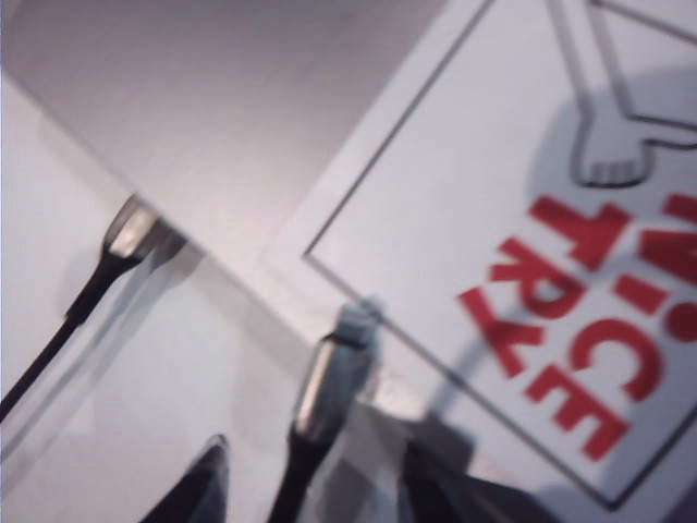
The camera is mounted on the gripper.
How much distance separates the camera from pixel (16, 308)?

Pixel (16, 308) sits about 168mm away.

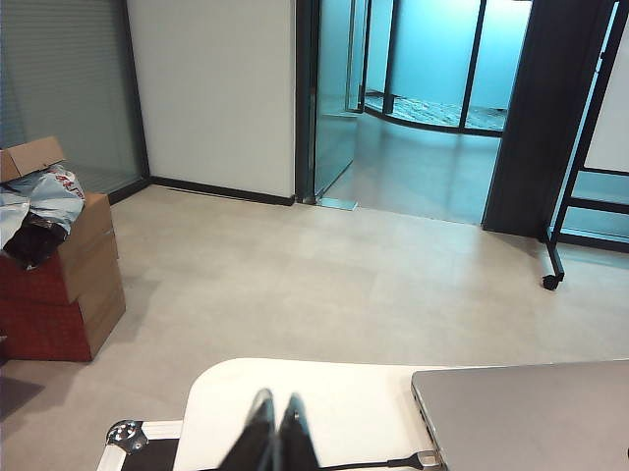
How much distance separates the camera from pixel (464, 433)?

Pixel (464, 433) sits about 362mm away.

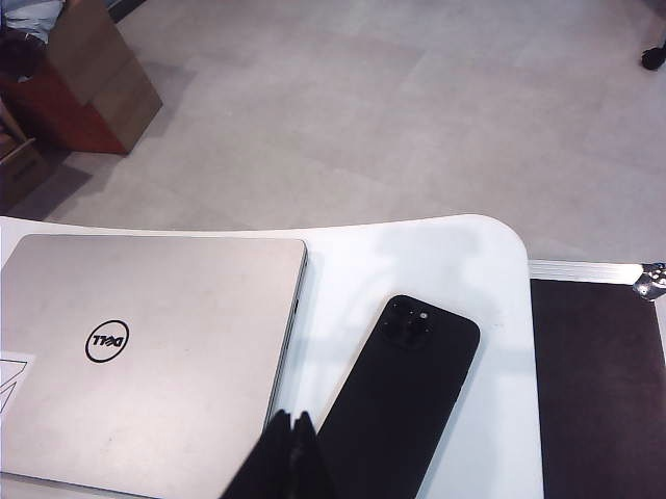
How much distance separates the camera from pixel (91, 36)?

Pixel (91, 36) sits about 1496mm away.

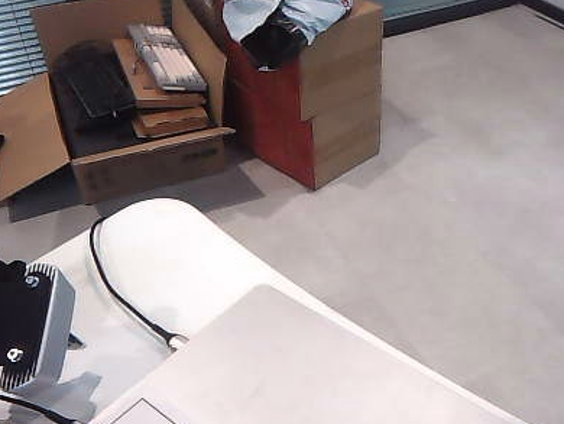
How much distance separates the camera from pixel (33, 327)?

Pixel (33, 327) sits about 384mm away.

